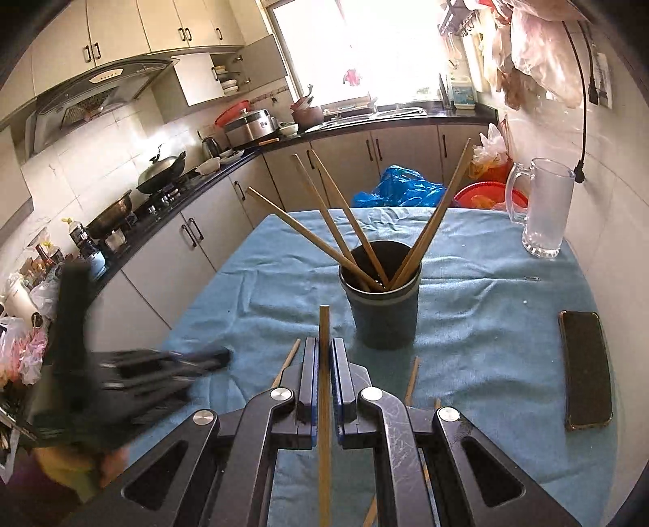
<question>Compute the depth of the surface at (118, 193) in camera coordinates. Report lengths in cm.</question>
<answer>~104.4 cm.</answer>
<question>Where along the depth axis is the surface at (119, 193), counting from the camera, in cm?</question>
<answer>~105.5 cm.</answer>
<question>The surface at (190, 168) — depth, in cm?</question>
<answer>~151.1 cm.</answer>
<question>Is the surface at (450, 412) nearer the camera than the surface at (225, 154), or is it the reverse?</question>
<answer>The surface at (450, 412).</answer>
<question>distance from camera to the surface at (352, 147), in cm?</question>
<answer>~125.4 cm.</answer>
